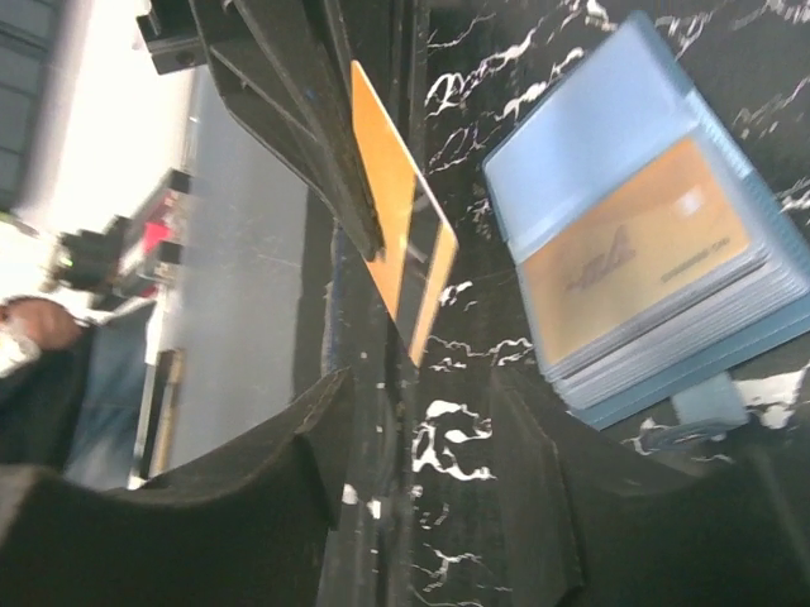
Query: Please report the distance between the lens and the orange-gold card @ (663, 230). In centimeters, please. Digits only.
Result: 19.5
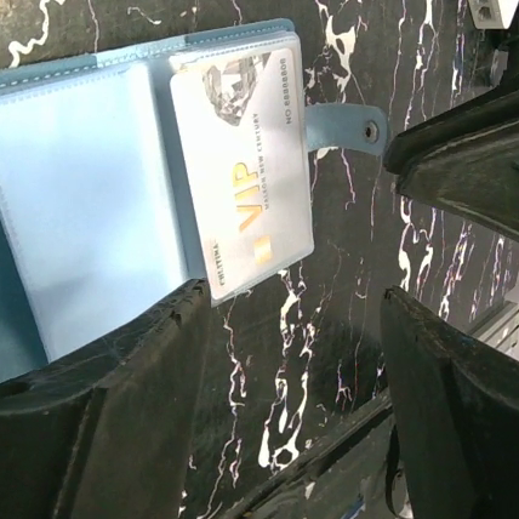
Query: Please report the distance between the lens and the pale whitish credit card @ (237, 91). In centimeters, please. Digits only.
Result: 18.4
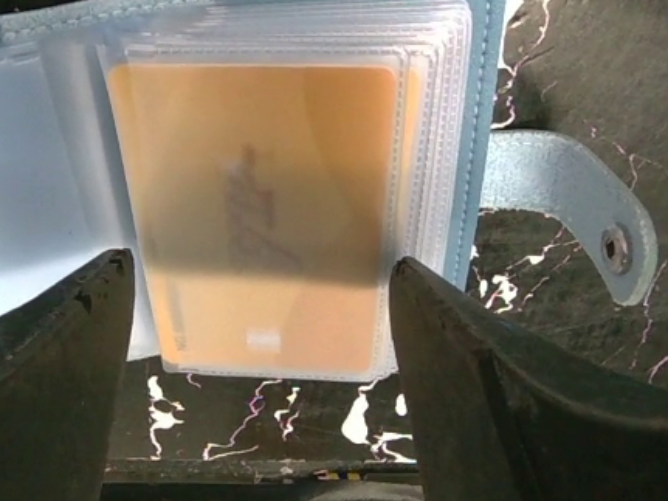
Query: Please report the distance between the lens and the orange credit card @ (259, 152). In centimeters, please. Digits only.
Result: 13.0
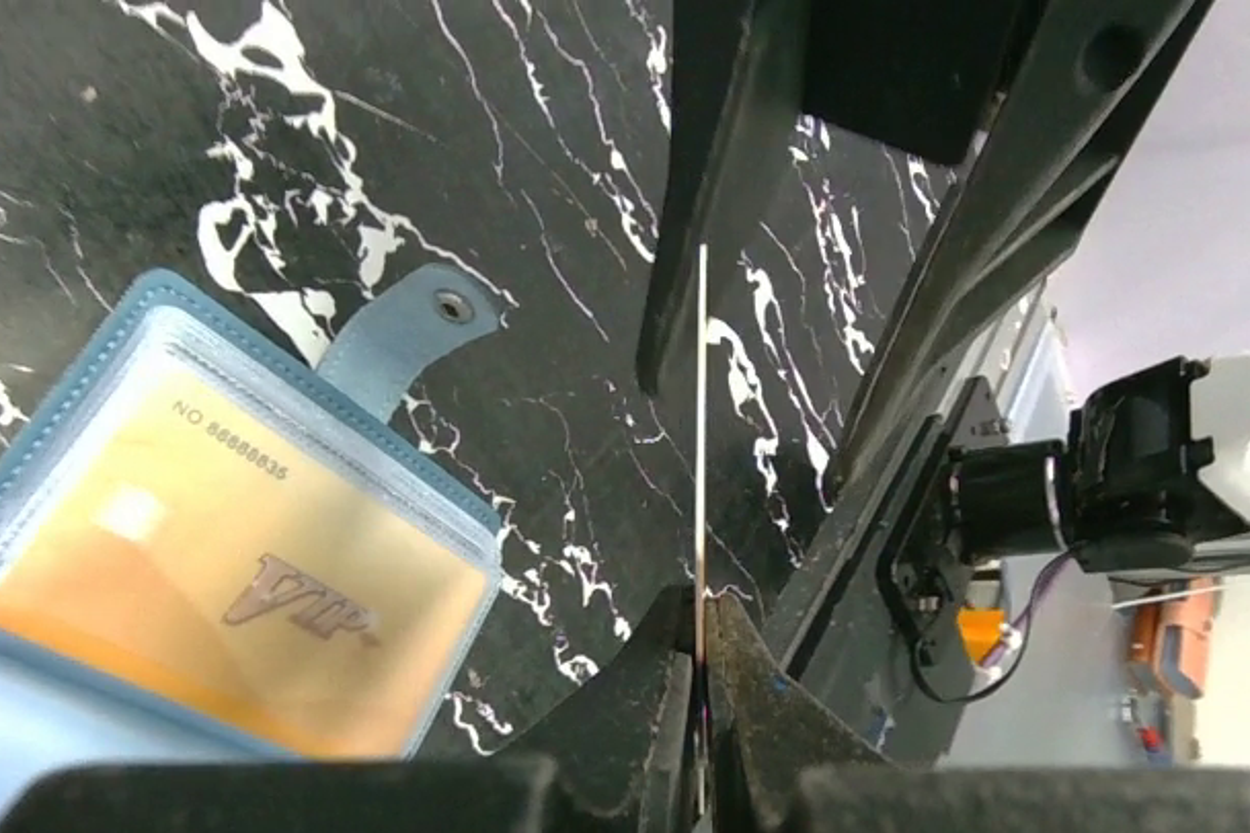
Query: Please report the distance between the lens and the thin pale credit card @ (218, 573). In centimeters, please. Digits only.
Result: 17.2
